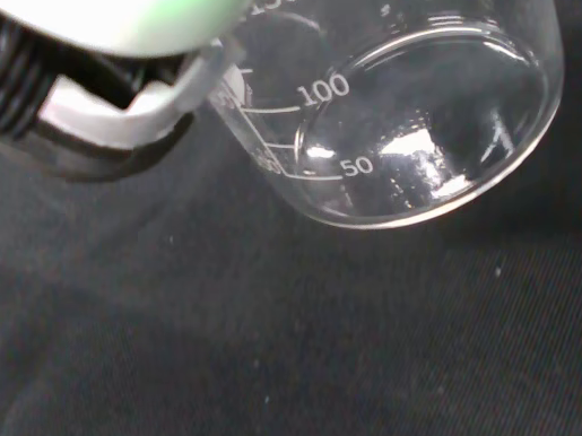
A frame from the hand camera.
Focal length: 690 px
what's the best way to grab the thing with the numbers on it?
grip it gently and steadily, since it's glass and could slip or crack.
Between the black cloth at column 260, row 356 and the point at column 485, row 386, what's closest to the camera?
point at column 485, row 386
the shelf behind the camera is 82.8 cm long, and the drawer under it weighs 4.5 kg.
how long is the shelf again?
the shelf is 82.8 cm long.
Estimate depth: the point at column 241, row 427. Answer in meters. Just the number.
0.127
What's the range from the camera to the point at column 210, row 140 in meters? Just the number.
0.184
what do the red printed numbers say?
they're white, not red; 50 and 100 are readable
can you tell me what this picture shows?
a clear glass beaker with volume markings is seen close up over a dark cloth-like surface, with part of a gripper at the upper left.
